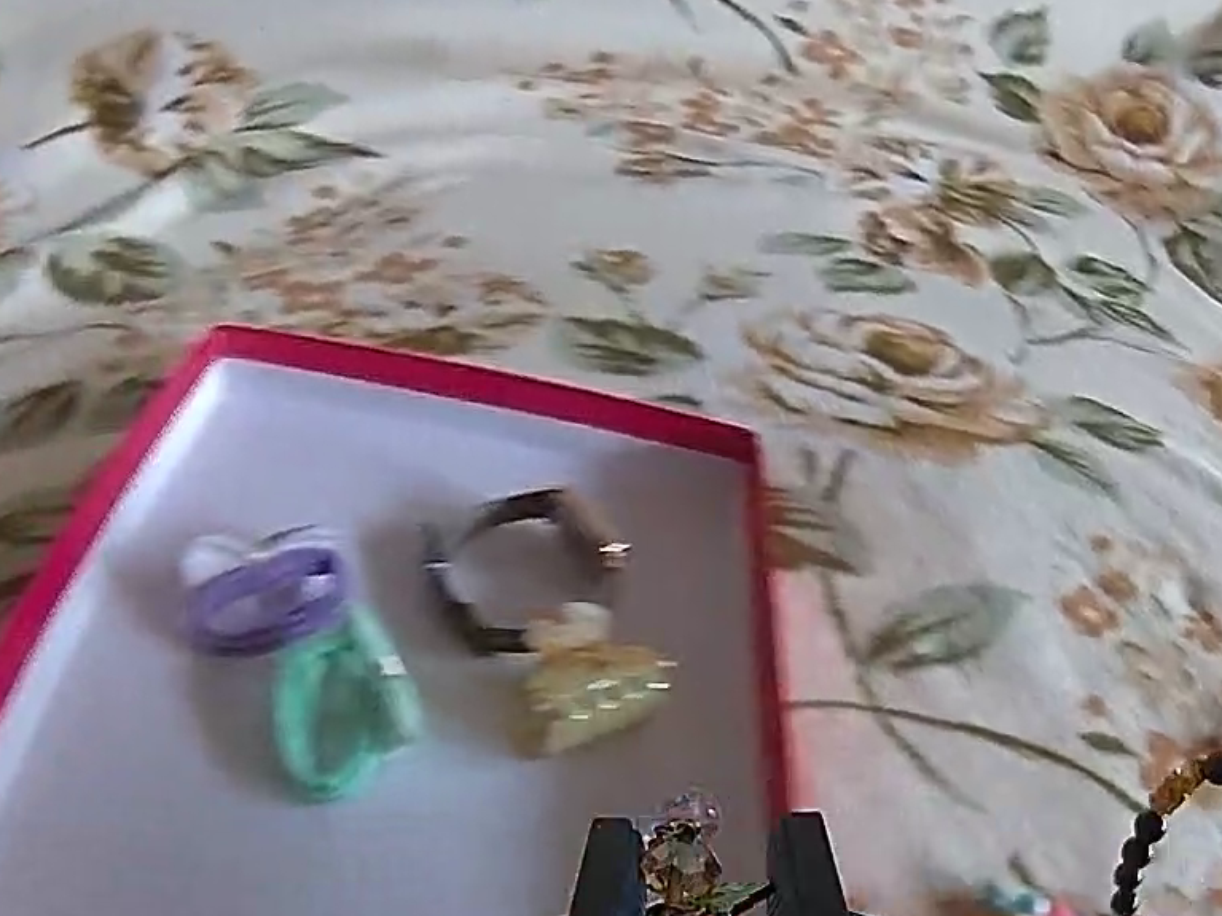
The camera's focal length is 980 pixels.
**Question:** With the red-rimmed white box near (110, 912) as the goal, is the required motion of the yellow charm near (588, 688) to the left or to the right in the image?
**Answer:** left

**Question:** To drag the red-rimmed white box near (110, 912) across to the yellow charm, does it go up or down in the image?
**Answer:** up

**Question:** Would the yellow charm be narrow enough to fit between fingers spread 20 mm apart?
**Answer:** No

